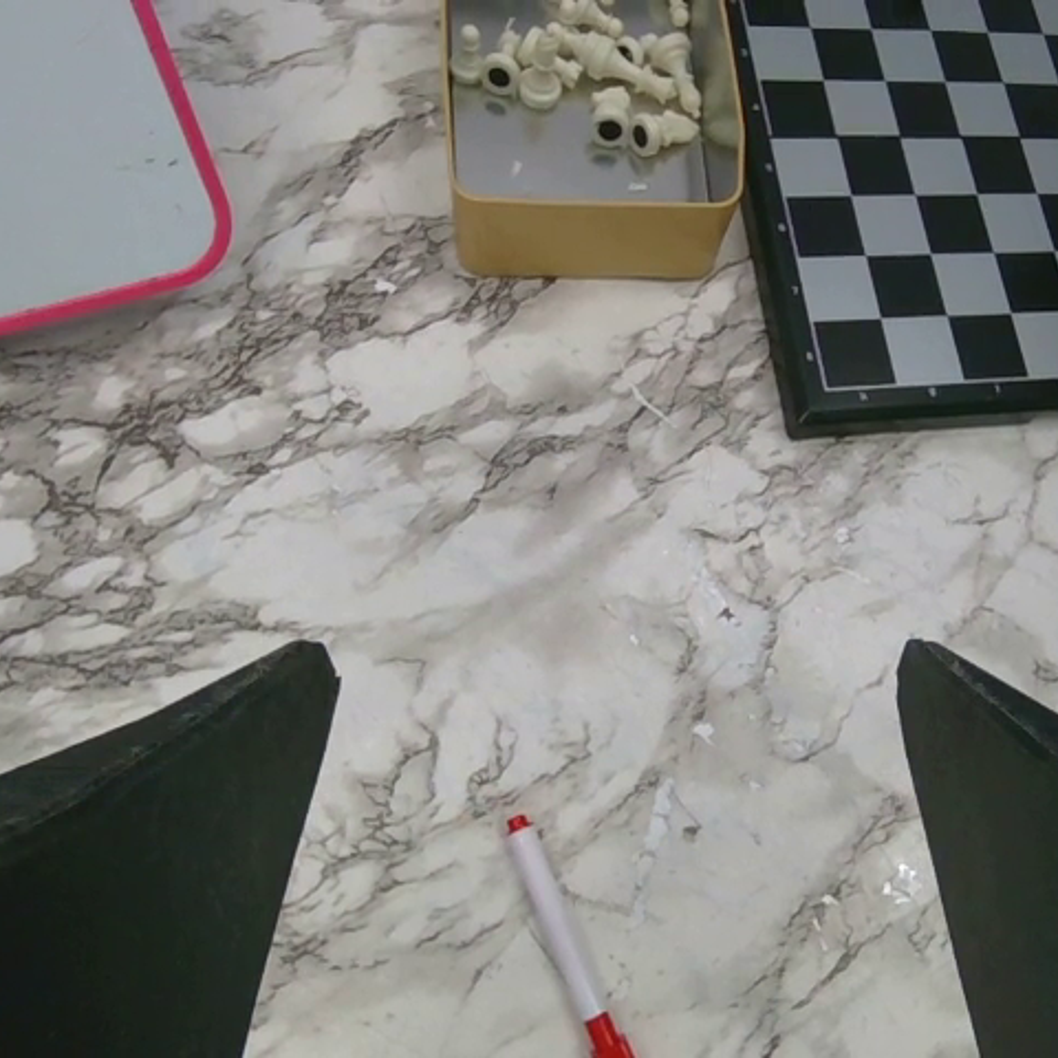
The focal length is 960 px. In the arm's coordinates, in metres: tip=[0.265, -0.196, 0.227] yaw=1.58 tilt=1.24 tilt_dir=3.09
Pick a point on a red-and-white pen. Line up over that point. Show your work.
Red-and-white pen: at (563, 937)
Spot straight below the gripper: (534, 796)
Offset right in the image: about 0.011 m
Offset up in the image: about -0.047 m
Image right, in the arm's axes = (cos(yaw), sin(yaw)) = (cos(1.58), sin(1.58)) = (-0.009, 1.000)
Image up, in the arm's axes = (-sin(yaw), cos(yaw)) = (-1.000, -0.009)
Move = offset right * image right + offset up * image up = 0.011 * (-0.009, 1.000) + (-0.047) * (-1.000, -0.009) = (0.047, 0.011) m
Goal = tip + move = (0.265, -0.196) + (0.047, 0.011) = (0.312, -0.185) m
Distance to move = sqrt(0.047^2 + 0.011^2) = 0.048 m
Lined up before the move (within 0.02 m)? 0.048 >= 0.02, so no
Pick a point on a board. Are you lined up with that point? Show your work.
Board: at (1023, 243)
Spot straight below the gripper: (534, 796)
Offset right in the image: about 0.213 m
Offset up in the image: about 0.248 m
Image right, in the arm's axes = (cos(yaw), sin(yaw)) = (cos(1.58), sin(1.58)) = (-0.009, 1.000)
Image up, in the arm's axes = (-sin(yaw), cos(yaw)) = (-1.000, -0.009)
Move = offset right * image right + offset up * image up = 0.213 * (-0.009, 1.000) + 0.248 * (-1.000, -0.009) = (-0.250, 0.211) m
Goal = tip + move = (0.265, -0.196) + (-0.250, 0.211) = (0.015, 0.015) m
Distance to move = sqrt((-0.250)^2 + 0.211^2) = 0.327 m
Lined up (within 0.02 m)? 0.327 >= 0.02, so no
